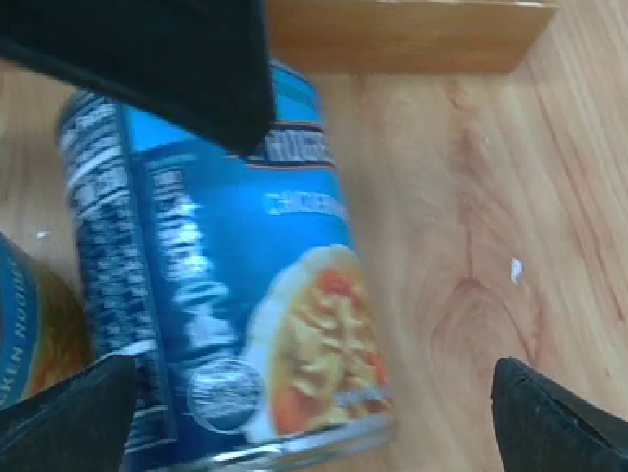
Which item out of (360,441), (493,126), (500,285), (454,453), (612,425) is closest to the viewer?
(612,425)

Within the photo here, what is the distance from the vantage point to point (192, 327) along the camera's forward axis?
0.500 feet

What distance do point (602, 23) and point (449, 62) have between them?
85 millimetres

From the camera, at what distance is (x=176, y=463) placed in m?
0.143

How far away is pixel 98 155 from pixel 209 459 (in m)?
0.084

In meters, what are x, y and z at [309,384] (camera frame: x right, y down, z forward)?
(-0.001, 0.037, 0.153)

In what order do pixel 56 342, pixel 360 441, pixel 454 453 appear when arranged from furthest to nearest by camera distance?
1. pixel 454 453
2. pixel 56 342
3. pixel 360 441

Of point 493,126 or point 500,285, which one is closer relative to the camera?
point 500,285

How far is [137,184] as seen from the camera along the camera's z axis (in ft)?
0.538

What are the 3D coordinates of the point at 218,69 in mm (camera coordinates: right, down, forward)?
(-20, -34, 136)

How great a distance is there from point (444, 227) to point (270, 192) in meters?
0.110

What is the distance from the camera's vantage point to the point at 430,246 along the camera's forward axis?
0.253 meters

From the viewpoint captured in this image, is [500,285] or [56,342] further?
[500,285]

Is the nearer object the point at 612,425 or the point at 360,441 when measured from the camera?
the point at 612,425

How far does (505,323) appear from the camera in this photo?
0.807 feet

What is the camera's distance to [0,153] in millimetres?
248

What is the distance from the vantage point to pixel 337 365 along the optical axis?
0.519 ft

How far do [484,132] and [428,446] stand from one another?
132 mm

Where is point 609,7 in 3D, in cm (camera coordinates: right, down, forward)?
(13.7, -10.6, 29.7)

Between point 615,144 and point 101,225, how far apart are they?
0.721ft

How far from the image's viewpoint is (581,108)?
0.915 ft

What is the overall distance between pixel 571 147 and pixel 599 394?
0.347 feet

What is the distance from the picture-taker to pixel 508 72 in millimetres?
277
